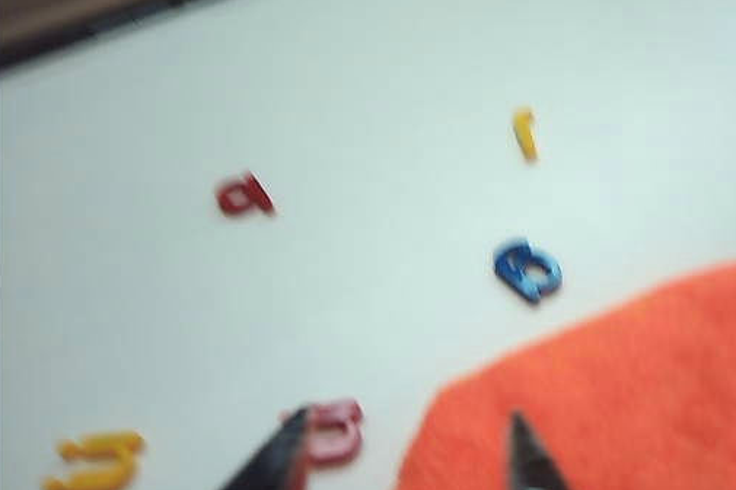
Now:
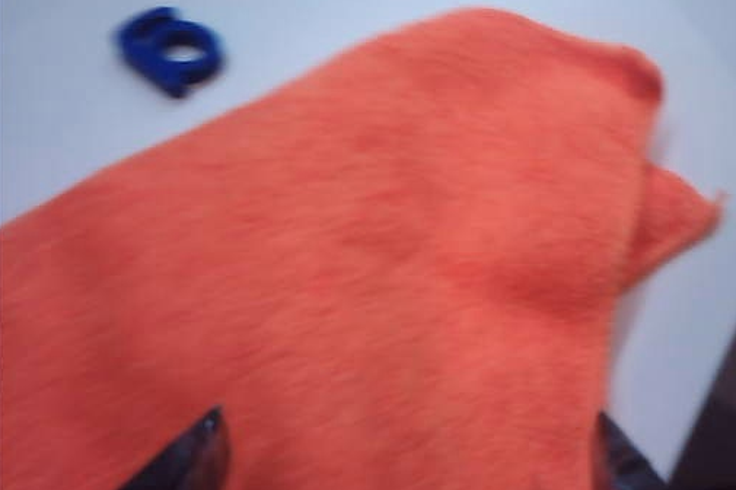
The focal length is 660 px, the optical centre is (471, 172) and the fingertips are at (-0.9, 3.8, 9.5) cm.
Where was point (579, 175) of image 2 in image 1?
out of view
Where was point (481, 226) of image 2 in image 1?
out of view
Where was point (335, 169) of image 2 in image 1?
[660, 376]
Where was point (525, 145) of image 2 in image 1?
out of view
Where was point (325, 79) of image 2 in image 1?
[646, 308]
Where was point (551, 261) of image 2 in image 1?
out of view
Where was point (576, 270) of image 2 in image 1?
out of view
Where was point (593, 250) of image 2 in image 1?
out of view
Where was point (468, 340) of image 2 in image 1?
out of view
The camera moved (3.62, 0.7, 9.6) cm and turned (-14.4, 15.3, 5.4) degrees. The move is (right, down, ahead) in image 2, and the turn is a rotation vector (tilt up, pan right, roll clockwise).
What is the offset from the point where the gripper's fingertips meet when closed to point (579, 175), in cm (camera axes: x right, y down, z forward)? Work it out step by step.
In image 1: out of view, so can't triangulate
Depth by eye ≈ 17.0 cm
Right of the camera = (x - centre x) × depth / focal length = (579 - 471) × 17.0 / 660 = 2.8 cm
Down from the camera = (y - centre y) × depth / focal length = (175 - 172) × 17.0 / 660 = 0.1 cm
Offset = (right, down, depth) - fingertips = (2.8, 0.1, 17.0) - (-0.9, 3.8, 9.5) = (3.7, -3.7, 7.5) cm
If I closed now, would that point be between the fingertips? no
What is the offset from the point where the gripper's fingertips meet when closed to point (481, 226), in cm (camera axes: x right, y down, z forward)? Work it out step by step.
In image 1: out of view, so can't triangulate
Depth by eye ≈ 15.3 cm
Right of the camera = (x - centre x) × depth / focal length = (481 - 471) × 15.3 / 660 = 0.2 cm
Down from the camera = (y - centre y) × depth / focal length = (226 - 172) × 15.3 / 660 = 1.3 cm
Offset = (right, down, depth) - fingertips = (0.2, 1.3, 15.3) - (-0.9, 3.8, 9.5) = (1.1, -2.5, 5.8) cm
If I closed now, would that point be between the fingertips? no
